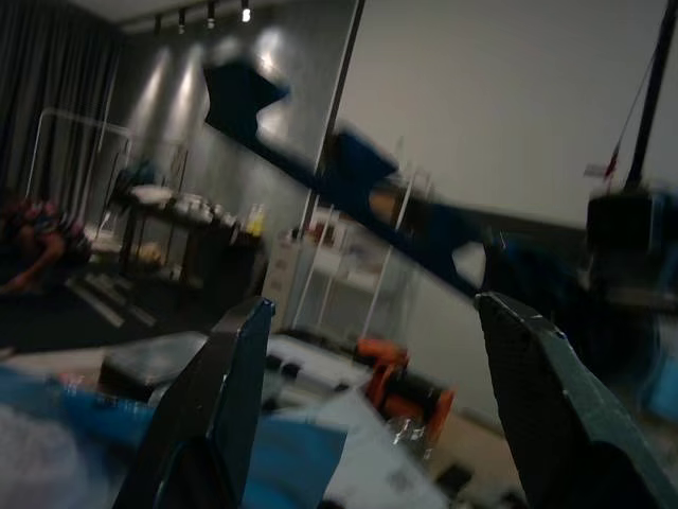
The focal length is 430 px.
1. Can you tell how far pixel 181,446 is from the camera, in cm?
roughly 6.4 centimeters
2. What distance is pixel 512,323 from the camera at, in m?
roughly 0.087 meters
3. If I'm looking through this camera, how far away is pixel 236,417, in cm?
roughly 7.6 centimeters
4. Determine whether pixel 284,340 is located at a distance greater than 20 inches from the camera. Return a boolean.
true
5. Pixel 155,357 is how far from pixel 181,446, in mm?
roughly 483 millimeters
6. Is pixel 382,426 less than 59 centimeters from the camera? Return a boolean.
true
